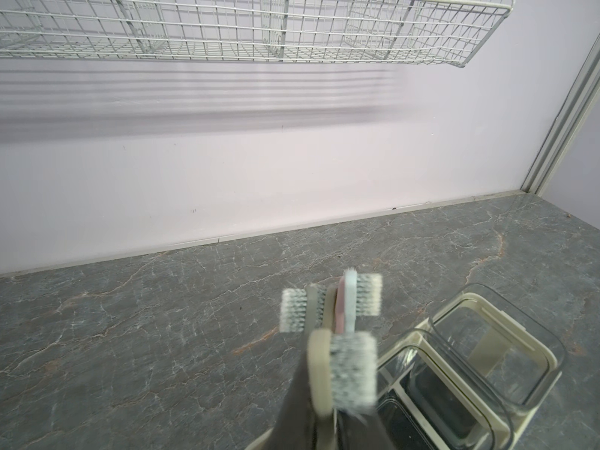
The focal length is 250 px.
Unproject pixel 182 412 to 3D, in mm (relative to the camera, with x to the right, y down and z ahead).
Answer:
(-108, 164, 248)

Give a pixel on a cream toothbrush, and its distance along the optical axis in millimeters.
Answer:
(319, 374), 68 millimeters

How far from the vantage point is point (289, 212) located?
1.590ft

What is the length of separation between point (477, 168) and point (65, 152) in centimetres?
73.1

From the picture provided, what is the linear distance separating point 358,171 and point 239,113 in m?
0.229

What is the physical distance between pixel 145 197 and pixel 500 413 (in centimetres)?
47.2

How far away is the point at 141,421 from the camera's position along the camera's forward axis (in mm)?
245

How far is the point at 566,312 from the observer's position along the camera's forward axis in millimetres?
311

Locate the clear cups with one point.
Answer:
[543, 351]

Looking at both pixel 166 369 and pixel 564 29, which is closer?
pixel 166 369

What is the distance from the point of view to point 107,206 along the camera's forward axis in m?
0.405

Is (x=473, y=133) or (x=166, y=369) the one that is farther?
(x=473, y=133)

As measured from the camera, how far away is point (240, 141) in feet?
1.312

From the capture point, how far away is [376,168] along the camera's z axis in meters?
0.479

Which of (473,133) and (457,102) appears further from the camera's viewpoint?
(473,133)

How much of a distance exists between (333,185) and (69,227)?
0.420 metres

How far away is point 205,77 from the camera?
34.9 cm

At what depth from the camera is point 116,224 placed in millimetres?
421

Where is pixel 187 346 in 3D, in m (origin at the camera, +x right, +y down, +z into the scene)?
(-0.125, 0.128, 0.298)
